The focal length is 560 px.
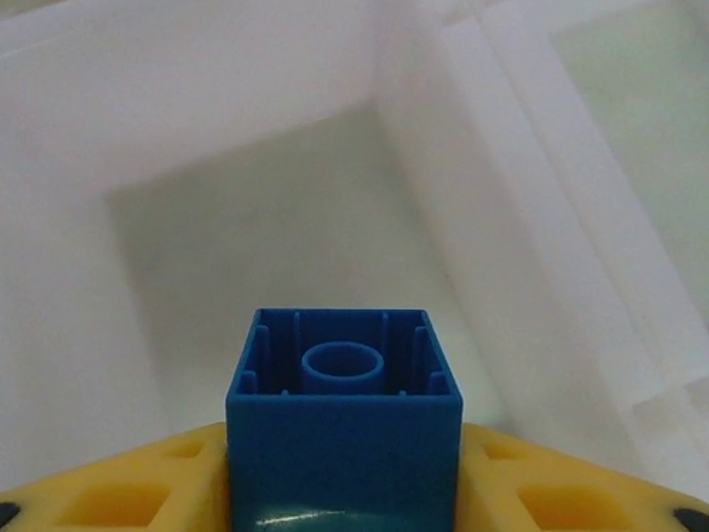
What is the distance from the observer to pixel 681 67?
19.8 cm

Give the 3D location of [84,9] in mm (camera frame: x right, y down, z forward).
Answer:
(-60, -57, 119)

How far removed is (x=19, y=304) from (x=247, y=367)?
0.06 metres

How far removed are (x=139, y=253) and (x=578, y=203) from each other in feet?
0.45

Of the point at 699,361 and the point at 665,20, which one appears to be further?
the point at 665,20

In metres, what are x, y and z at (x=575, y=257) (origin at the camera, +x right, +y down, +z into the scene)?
(0.041, -0.002, 0.106)

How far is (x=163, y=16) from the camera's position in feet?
0.40

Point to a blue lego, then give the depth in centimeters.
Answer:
(344, 420), 7.5 centimeters

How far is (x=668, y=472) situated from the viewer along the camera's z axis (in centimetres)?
9.8

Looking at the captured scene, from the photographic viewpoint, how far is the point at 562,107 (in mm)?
113

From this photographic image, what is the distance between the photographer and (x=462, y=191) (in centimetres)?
13.6

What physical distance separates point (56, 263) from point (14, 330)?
0.105 feet

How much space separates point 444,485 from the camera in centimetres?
7.7

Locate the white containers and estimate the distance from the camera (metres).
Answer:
[164, 70], 0.138 metres

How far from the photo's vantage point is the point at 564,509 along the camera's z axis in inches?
2.88

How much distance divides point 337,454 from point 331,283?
0.11 meters

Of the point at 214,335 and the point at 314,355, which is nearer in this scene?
the point at 314,355

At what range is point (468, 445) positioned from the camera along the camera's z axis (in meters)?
0.08

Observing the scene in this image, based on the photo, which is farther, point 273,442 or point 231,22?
point 231,22
